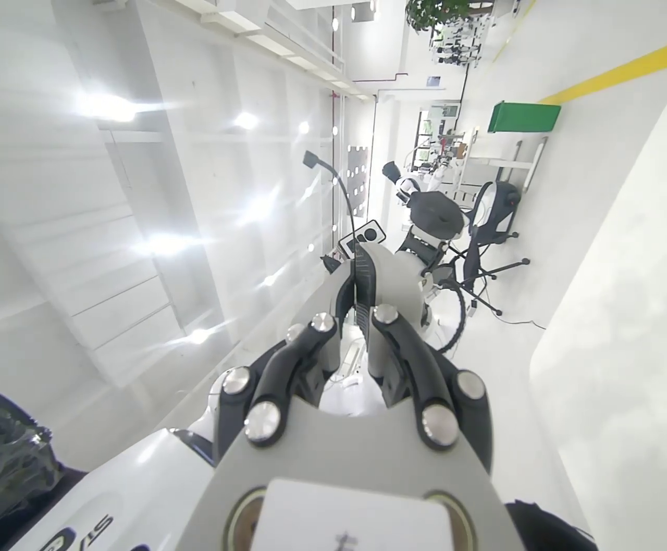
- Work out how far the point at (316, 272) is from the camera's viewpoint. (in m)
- Roughly 7.592 m
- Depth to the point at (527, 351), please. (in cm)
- Roughly 180.6 cm
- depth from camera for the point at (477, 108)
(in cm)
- Roughly 529.7 cm
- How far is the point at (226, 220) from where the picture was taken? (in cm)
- Roughly 413.8 cm
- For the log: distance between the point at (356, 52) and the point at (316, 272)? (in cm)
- Roughly 629.9 cm
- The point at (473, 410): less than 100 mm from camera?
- Yes
